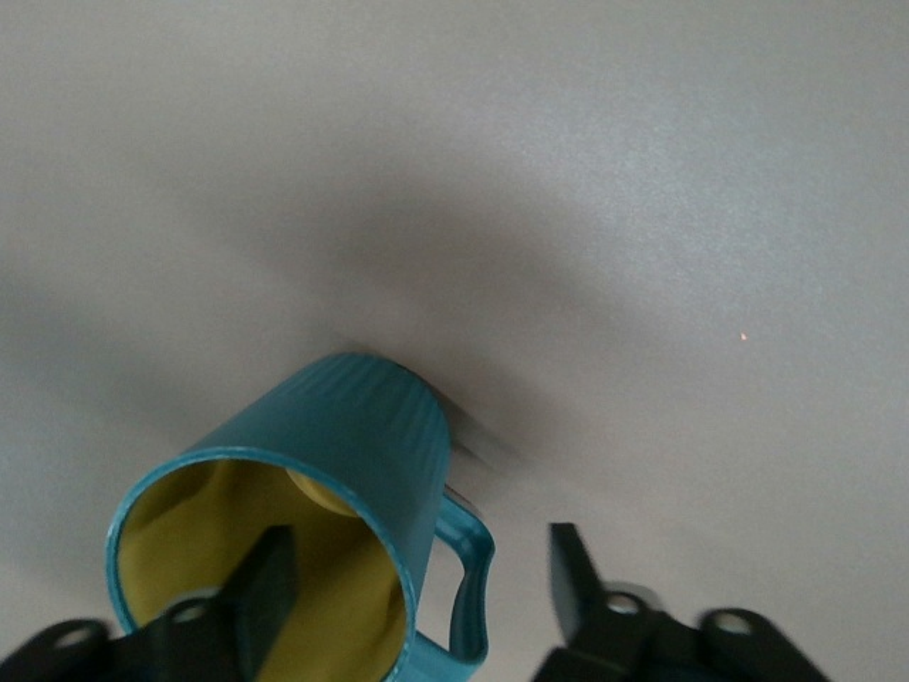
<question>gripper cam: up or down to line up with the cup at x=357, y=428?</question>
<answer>up</answer>
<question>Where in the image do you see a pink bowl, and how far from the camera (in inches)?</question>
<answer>not in frame</answer>
